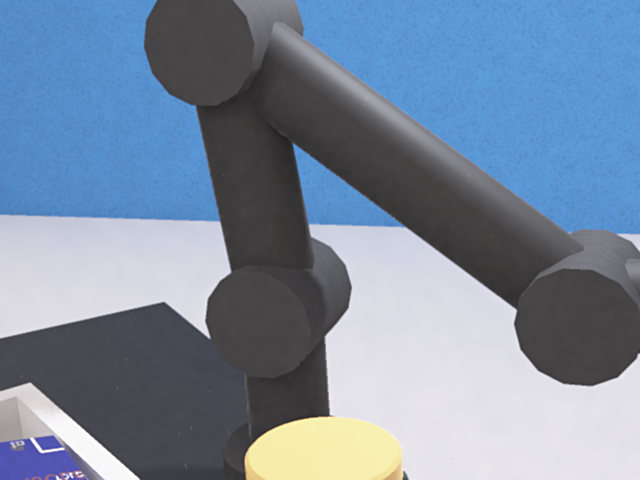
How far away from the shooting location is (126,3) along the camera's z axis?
3.88 m

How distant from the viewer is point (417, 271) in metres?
3.33

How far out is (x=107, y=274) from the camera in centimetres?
349.1

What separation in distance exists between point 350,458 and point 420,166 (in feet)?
0.70

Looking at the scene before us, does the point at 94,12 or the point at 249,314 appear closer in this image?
the point at 249,314

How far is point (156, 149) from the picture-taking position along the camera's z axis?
13.206 feet

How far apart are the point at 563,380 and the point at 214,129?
10.58 inches

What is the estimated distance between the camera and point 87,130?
4.09 metres

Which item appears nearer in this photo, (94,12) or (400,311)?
(400,311)

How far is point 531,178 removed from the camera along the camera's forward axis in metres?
3.62

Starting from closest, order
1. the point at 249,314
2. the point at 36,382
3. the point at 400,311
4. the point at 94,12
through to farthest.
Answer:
1. the point at 249,314
2. the point at 36,382
3. the point at 400,311
4. the point at 94,12

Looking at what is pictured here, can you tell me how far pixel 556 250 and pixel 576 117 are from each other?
298.5 cm

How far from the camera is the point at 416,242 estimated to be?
362.7cm

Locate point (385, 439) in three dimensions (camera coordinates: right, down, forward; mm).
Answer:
(32, 98, 518)

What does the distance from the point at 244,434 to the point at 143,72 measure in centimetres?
332.3

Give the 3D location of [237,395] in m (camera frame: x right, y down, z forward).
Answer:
(-0.072, 0.135, 0.918)

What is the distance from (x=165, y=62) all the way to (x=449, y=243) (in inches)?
8.27

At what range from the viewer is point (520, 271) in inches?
25.24

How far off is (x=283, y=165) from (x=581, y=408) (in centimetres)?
182.9

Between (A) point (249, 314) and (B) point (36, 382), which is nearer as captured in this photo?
(A) point (249, 314)

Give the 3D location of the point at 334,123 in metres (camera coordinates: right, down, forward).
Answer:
(0.009, -0.072, 0.650)

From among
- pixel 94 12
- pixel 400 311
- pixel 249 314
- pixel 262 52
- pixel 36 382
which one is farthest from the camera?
pixel 94 12

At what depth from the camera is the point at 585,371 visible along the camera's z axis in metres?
0.63
